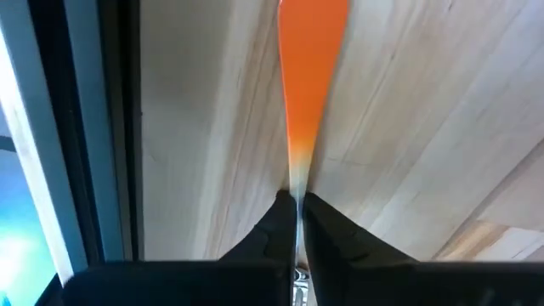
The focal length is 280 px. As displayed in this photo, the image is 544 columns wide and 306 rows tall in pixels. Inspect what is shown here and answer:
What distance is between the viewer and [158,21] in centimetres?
7.0

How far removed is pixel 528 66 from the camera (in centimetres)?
7.9

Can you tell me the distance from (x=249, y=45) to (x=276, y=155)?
37 millimetres

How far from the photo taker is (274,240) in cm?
6.7

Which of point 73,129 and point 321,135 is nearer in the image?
point 73,129

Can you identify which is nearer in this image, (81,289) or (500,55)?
(81,289)

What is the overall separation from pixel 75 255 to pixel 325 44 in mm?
107

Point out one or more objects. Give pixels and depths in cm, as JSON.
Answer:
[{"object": "red-orange handle", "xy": [312, 77], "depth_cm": 7.6}]

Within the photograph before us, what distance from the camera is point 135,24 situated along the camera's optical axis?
6.9 cm

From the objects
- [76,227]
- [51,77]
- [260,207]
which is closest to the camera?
[51,77]

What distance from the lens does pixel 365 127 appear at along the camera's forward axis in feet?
0.296

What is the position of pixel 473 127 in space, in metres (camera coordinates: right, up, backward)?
(0.067, 0.009, -0.091)

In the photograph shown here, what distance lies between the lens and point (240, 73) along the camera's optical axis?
0.078 m

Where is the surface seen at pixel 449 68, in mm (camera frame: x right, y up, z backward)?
(51, 25, -79)

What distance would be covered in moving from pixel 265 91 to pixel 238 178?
0.117 feet

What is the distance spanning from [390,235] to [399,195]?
0.082 feet

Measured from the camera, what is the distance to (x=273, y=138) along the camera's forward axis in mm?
92

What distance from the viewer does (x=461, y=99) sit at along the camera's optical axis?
85mm
